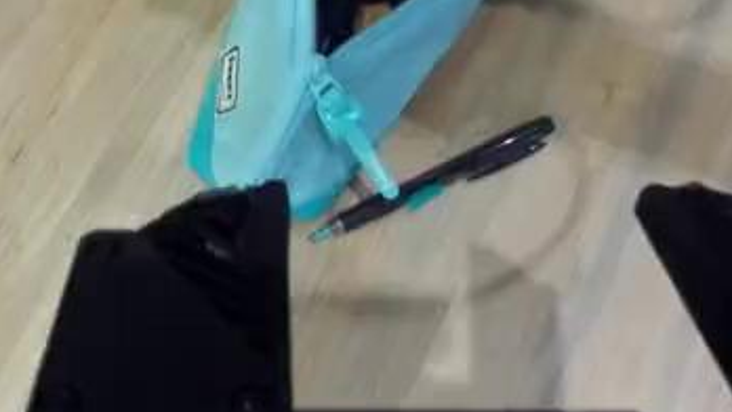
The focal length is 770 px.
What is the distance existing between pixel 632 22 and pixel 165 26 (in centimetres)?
26.7

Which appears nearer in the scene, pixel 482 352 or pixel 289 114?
pixel 289 114

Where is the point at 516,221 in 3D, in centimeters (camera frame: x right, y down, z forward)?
(7.9, 0.8, 41.6)

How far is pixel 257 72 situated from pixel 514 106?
158 mm

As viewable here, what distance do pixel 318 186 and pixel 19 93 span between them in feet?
0.576

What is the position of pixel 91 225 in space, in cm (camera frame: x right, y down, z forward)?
(-14.3, 1.1, 39.0)

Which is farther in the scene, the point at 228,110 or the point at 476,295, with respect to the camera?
the point at 476,295

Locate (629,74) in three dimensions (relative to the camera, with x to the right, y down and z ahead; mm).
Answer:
(147, -74, 441)

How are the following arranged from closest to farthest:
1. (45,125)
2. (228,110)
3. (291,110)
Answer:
(291,110)
(228,110)
(45,125)

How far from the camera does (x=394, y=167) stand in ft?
1.362

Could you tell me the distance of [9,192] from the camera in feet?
1.275

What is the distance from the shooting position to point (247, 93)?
0.346 metres

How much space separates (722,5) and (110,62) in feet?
1.156

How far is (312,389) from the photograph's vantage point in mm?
387

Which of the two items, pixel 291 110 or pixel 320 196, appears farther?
pixel 320 196

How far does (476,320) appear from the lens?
1.322 feet

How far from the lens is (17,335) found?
375 millimetres

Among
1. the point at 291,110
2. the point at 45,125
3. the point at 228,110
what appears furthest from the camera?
the point at 45,125

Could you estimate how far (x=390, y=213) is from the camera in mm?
409

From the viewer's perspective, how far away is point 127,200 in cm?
39.5

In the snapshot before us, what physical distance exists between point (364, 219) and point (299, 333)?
66 mm

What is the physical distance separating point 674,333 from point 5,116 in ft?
1.208

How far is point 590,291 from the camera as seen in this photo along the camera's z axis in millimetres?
413
